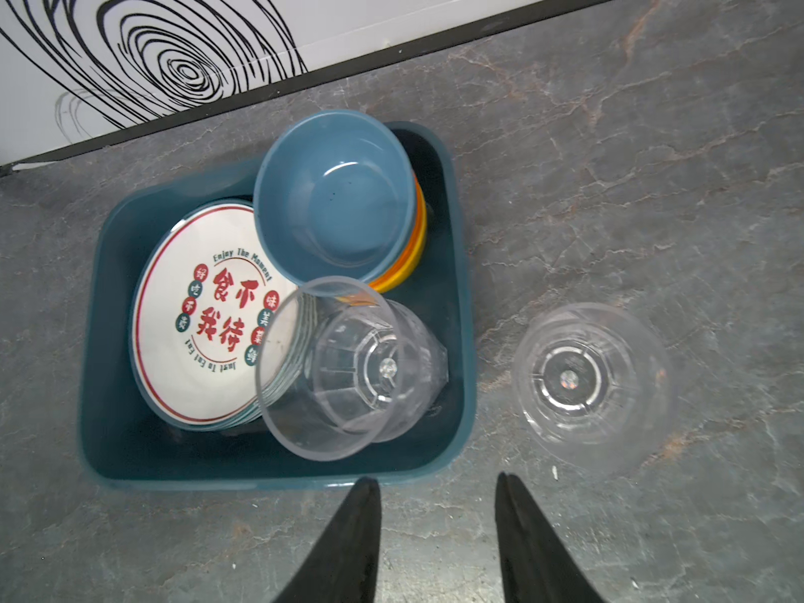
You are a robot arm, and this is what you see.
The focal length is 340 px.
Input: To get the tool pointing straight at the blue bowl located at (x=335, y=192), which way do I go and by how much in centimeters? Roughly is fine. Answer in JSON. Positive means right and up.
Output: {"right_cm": -8, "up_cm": 4}
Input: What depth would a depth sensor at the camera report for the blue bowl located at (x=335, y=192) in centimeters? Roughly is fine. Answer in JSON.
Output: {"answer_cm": 27}
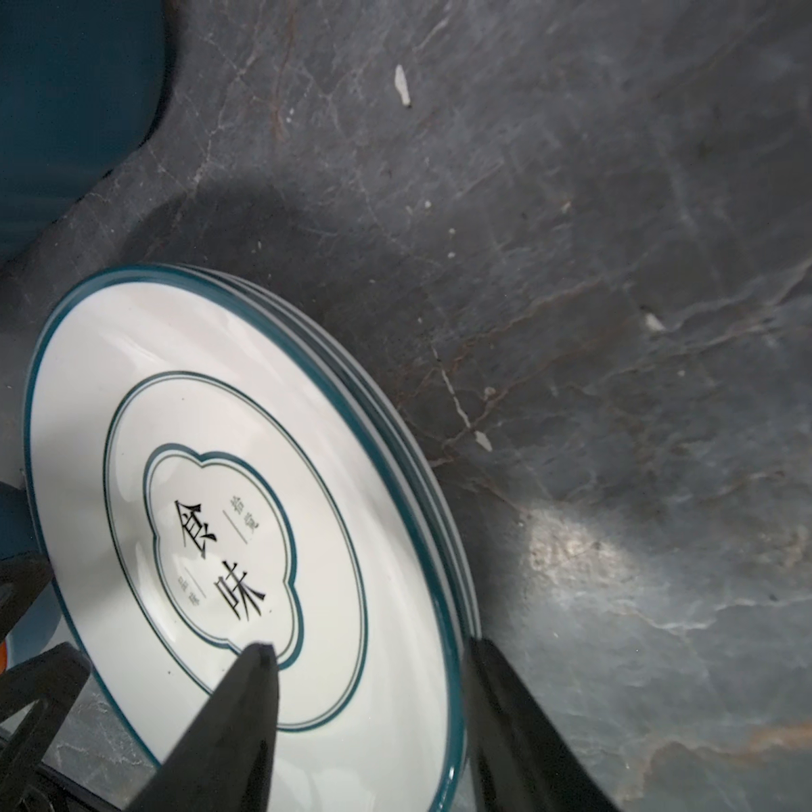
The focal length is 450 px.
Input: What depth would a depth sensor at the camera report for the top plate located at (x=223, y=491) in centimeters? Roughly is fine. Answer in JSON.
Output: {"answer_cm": 16}
